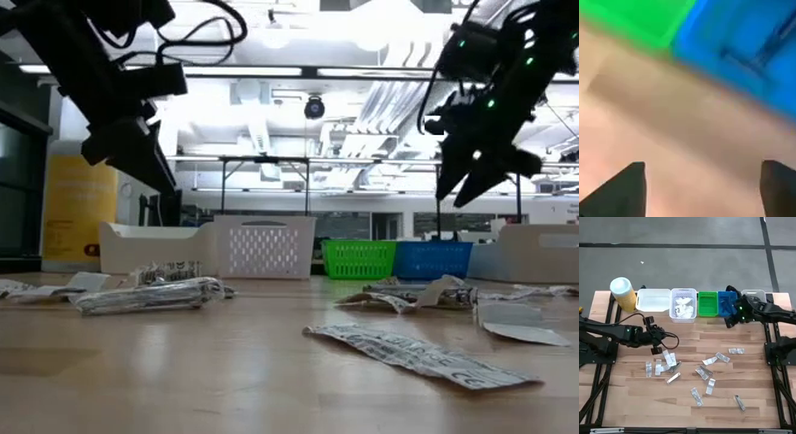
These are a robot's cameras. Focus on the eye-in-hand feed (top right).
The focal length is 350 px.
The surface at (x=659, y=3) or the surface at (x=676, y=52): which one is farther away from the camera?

the surface at (x=659, y=3)

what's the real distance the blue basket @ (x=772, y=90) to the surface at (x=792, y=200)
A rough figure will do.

10 centimetres

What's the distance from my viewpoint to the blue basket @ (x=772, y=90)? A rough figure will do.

18 centimetres

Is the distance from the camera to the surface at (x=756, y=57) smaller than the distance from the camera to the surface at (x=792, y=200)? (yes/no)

no

